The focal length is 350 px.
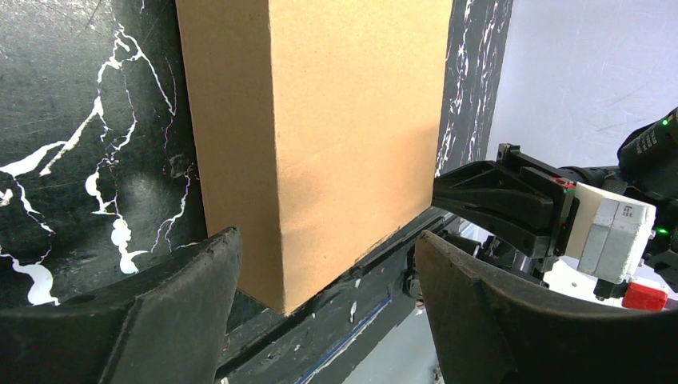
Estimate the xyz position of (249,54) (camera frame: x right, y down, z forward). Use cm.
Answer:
(-3.2, -5.5, 13.4)

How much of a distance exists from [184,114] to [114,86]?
33mm

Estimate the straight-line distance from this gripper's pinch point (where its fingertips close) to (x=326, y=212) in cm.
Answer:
3.0

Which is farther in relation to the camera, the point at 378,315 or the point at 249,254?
the point at 378,315

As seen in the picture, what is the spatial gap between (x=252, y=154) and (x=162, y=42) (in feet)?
0.215

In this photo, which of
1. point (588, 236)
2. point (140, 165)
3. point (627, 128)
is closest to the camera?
point (140, 165)

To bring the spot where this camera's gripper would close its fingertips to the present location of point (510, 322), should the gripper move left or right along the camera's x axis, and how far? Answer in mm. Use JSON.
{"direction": "right", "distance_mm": 40}

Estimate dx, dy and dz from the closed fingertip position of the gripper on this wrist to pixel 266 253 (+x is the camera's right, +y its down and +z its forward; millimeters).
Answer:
(-29, 10, 16)

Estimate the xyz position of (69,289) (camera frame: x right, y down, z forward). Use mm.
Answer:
(-112, 40, 146)

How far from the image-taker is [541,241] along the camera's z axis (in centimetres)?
26.2

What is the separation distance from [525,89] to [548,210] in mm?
509

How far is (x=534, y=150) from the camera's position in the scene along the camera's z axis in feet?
2.212

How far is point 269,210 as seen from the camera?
0.507 feet

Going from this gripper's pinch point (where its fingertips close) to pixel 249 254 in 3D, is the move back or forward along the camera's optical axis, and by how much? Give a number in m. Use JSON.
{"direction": "forward", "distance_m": 0.026}

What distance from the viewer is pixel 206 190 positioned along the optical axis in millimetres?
182

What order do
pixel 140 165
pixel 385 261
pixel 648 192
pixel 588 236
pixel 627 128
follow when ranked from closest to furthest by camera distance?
pixel 140 165 → pixel 588 236 → pixel 648 192 → pixel 385 261 → pixel 627 128

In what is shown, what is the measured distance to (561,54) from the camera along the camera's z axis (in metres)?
0.617

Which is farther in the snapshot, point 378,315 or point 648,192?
point 378,315

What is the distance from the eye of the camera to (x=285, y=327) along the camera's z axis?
0.289m

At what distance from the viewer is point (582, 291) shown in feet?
1.379

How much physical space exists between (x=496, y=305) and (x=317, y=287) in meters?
0.122

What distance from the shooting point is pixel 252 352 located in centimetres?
26.0

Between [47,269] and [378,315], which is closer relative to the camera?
[47,269]

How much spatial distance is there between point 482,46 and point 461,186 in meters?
0.330

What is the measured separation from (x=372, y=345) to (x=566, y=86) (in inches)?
22.53

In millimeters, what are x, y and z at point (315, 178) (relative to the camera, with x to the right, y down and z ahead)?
(-8, -8, 165)

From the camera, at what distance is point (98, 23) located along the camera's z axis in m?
0.133
